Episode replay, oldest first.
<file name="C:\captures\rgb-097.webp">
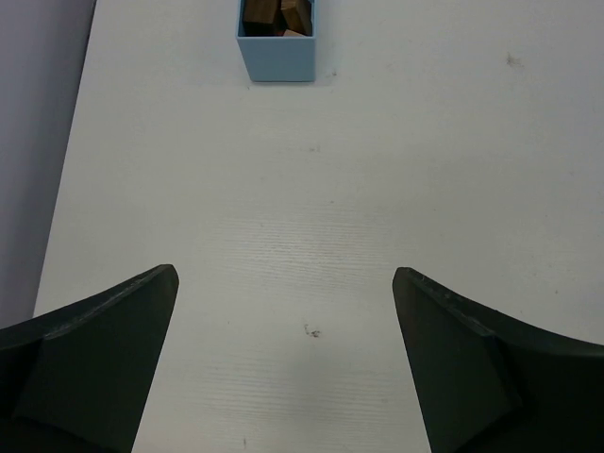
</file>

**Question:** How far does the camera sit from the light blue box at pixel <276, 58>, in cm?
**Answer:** The light blue box at pixel <276, 58> lies at roughly 36.5cm from the camera.

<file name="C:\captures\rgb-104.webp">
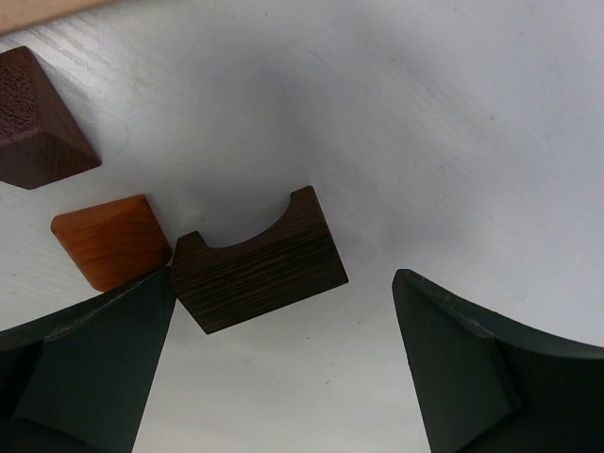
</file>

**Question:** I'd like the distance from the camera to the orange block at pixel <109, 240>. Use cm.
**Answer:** The distance between the lens and the orange block at pixel <109, 240> is 13.5cm.

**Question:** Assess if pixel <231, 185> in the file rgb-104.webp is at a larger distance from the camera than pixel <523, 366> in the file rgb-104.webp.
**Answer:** Yes

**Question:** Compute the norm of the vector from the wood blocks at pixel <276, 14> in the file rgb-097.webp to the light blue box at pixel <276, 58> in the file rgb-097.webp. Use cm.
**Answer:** distance from the wood blocks at pixel <276, 14> in the file rgb-097.webp to the light blue box at pixel <276, 58> in the file rgb-097.webp is roughly 3.9cm

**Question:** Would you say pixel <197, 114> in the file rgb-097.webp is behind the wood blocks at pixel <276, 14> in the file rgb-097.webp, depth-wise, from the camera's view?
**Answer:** Yes

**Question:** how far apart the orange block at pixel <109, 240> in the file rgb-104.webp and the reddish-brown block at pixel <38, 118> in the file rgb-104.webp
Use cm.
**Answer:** As the crow flies, the orange block at pixel <109, 240> in the file rgb-104.webp to the reddish-brown block at pixel <38, 118> in the file rgb-104.webp is 4.7cm.

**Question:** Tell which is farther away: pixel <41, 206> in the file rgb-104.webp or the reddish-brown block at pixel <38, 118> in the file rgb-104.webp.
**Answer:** Given pixel <41, 206> in the file rgb-104.webp and the reddish-brown block at pixel <38, 118> in the file rgb-104.webp, the farther one from the lens is pixel <41, 206> in the file rgb-104.webp.

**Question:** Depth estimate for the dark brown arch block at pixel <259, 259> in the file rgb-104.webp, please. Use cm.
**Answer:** The depth of the dark brown arch block at pixel <259, 259> in the file rgb-104.webp is 13.0cm.

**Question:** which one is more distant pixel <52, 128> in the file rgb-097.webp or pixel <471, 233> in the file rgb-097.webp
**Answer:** Out of pixel <52, 128> in the file rgb-097.webp and pixel <471, 233> in the file rgb-097.webp, the one further from the camera is pixel <52, 128> in the file rgb-097.webp.

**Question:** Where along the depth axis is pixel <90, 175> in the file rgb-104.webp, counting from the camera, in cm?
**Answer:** Pixel <90, 175> in the file rgb-104.webp appears at a camera distance of 13.3cm.

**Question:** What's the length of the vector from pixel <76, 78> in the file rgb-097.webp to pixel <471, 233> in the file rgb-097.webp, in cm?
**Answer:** The estimated distance from pixel <471, 233> in the file rgb-097.webp to pixel <76, 78> in the file rgb-097.webp is 47.8cm.

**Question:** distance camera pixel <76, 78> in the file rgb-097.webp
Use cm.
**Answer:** Judging by eye, pixel <76, 78> in the file rgb-097.webp is 43.5cm from the camera.

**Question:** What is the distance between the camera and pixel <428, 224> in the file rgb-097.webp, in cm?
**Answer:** Seen from the camera, pixel <428, 224> in the file rgb-097.webp lies at a depth of 36.2cm.

